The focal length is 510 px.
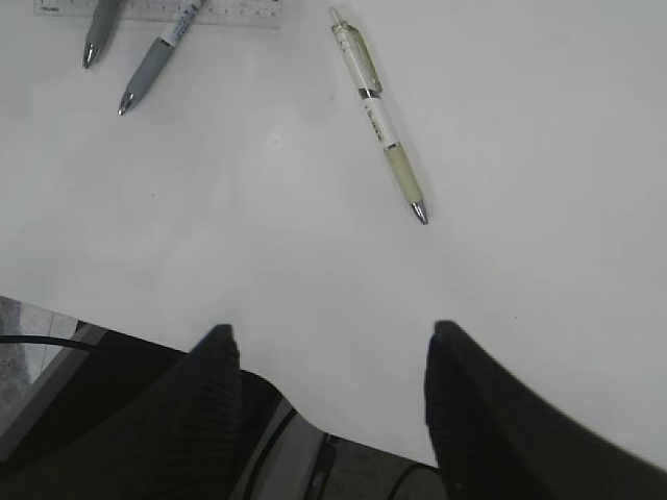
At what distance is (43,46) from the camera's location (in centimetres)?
34.6

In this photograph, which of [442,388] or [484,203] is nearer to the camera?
[442,388]

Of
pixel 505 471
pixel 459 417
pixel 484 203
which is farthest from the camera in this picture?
pixel 484 203

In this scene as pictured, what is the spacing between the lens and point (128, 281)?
353 mm

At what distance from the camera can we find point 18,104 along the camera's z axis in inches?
13.78

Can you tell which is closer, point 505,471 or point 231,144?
point 505,471

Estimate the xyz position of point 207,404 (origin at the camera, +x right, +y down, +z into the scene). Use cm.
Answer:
(-2.3, 3.1, 9.2)

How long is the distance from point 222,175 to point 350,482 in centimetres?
108.4

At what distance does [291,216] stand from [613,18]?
236mm

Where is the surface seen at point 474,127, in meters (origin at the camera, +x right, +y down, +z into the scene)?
(0.089, -0.066, 0.329)

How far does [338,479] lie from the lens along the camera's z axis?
1.215m

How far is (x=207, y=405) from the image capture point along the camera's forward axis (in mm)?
92

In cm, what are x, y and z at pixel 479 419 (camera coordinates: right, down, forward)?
(2.4, 3.1, 8.5)

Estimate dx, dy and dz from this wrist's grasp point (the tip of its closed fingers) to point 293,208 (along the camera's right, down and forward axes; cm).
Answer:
(-2.7, -4.0, 22.0)

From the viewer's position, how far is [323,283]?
34.3 centimetres

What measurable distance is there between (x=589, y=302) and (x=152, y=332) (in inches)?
11.44

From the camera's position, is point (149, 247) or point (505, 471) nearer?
point (505, 471)

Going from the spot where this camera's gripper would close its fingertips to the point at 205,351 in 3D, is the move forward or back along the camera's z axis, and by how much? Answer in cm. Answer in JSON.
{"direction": "back", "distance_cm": 2.0}

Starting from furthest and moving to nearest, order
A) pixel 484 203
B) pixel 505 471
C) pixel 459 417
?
pixel 484 203 > pixel 459 417 > pixel 505 471

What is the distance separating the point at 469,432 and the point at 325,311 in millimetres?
256

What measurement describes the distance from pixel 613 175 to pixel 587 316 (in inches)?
3.57

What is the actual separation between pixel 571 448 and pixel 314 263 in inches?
10.88

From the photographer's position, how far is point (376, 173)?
0.335 m

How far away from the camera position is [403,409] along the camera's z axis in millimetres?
344

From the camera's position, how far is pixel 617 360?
0.331 meters

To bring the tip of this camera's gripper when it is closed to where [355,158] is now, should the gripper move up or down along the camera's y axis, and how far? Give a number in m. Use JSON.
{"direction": "up", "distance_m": 0.073}

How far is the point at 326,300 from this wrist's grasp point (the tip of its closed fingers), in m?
0.223
